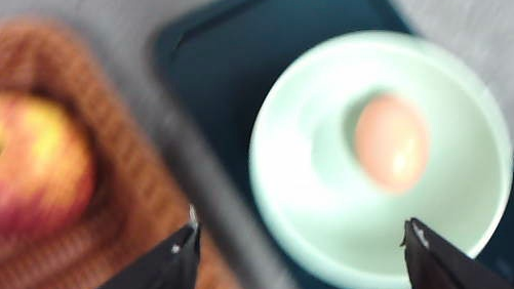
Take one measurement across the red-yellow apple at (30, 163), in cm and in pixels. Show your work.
True span ~ 6.8 cm
Endpoints: (30, 94), (30, 235)
Span in pixels = 235 - 94 = 141 px
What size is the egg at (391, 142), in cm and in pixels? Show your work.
True span ~ 6.0 cm
Endpoints: (391, 94), (391, 192)
Span in pixels = 192 - 94 = 98 px
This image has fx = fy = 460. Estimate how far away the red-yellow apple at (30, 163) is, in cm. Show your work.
Distance = focal length * true span / span in pixels = 460 * 6.8 / 141 = 22.2 cm
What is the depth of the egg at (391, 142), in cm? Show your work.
Distance = focal length * true span / span in pixels = 460 * 6.0 / 98 = 28.2 cm
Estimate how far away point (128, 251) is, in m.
0.268
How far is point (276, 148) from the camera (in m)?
0.273
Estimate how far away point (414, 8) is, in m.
0.341
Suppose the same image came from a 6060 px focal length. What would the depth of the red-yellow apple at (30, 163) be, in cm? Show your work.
Distance = focal length * true span / span in pixels = 6060 * 6.8 / 141 = 292.3 cm
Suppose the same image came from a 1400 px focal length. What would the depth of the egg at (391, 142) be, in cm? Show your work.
Distance = focal length * true span / span in pixels = 1400 * 6.0 / 98 = 85.7 cm
